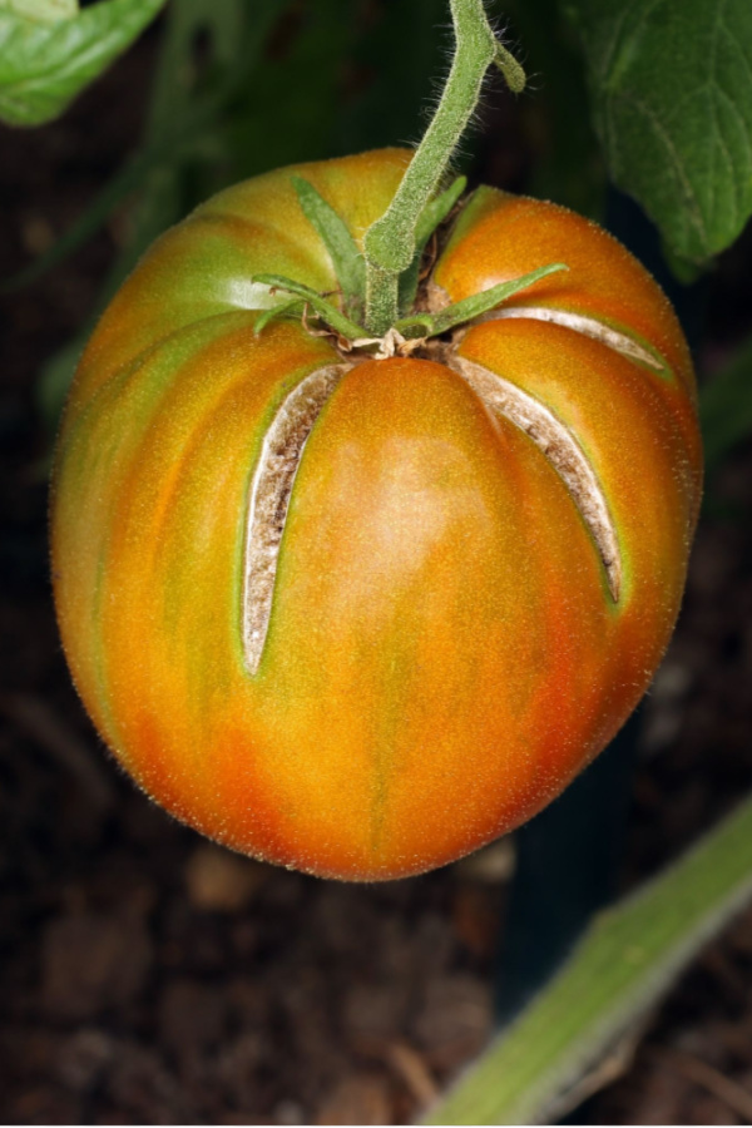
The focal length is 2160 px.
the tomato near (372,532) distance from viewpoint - 11.1 inches
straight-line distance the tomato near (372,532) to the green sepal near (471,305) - 1.5 inches
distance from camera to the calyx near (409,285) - 12.2 inches
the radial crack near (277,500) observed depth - 11.5 inches
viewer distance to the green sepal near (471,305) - 11.8 inches
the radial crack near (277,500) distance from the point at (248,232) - 1.9 inches
